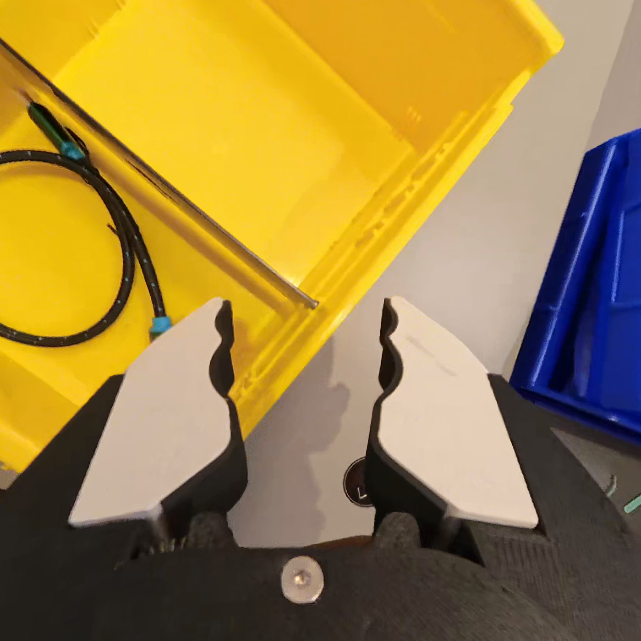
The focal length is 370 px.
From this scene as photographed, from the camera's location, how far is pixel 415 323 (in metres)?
0.11

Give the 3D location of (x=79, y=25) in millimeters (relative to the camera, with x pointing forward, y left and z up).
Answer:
(200, 132, 161)

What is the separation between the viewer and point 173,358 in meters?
0.10

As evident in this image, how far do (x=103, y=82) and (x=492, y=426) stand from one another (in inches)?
10.55

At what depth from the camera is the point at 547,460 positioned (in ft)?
0.23

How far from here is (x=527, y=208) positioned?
26.7 cm

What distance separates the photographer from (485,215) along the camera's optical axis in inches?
10.28

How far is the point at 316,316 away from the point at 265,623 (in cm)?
11.9

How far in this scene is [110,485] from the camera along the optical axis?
0.211 ft

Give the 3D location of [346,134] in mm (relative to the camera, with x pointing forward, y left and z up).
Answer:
(240, -16, 119)

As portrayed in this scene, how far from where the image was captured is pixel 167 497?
6.3 centimetres

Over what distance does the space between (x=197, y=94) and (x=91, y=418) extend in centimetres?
21.8

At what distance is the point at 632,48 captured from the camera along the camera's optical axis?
402mm

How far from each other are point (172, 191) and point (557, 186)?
0.26m

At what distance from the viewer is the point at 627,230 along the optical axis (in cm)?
25.0

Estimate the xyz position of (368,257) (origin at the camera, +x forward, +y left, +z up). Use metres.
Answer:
(0.157, -0.020, 0.026)
